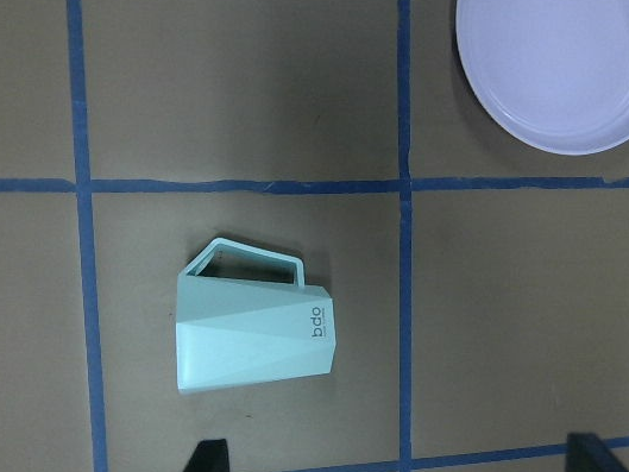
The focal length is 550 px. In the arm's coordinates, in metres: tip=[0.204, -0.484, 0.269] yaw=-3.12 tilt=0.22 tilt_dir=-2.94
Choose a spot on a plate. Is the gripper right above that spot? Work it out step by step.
Plate: pixel (574, 46)
Spot straight below the gripper: (303, 311)
Error right in the image ≈ 0.233 m
Error up in the image ≈ 0.199 m
Image right, in the arm's axes = (cos(yaw), sin(yaw)) = (cos(-3.12), sin(-3.12)) = (-1.000, -0.022)
Image up, in the arm's axes = (-sin(yaw), cos(yaw)) = (0.022, -1.000)
Move = error right × image right + error up × image up = 0.233 × (-1.000, -0.022) + 0.199 × (0.022, -1.000) = (-0.229, -0.204) m
Goal = tip + move = (0.204, -0.484) + (-0.229, -0.204) = (-0.025, -0.688) m
Length of the move = √((-0.229)² + (-0.204)²) = 0.307 m
Lined up (within 0.02 m)? 0.307 ≥ 0.02, so no
